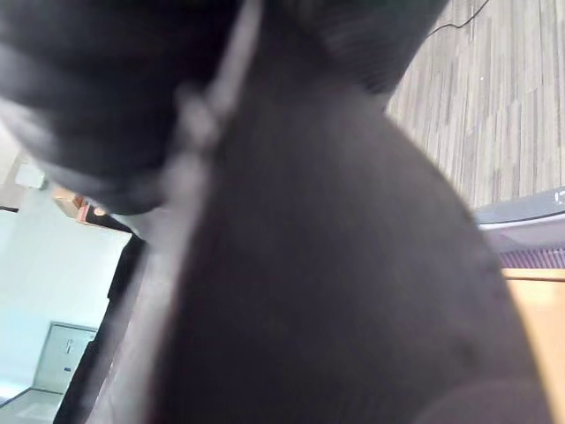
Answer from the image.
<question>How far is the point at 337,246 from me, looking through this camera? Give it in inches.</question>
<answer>Around 2.7 inches</answer>
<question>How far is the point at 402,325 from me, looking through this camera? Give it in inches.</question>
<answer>Around 2.9 inches</answer>
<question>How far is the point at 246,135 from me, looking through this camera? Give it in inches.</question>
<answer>Around 2.5 inches</answer>
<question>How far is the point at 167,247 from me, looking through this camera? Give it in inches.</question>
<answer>Around 2.3 inches</answer>
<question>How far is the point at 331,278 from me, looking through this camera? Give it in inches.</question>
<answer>Around 2.6 inches</answer>
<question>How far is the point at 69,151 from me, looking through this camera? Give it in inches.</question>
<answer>Around 2.4 inches</answer>
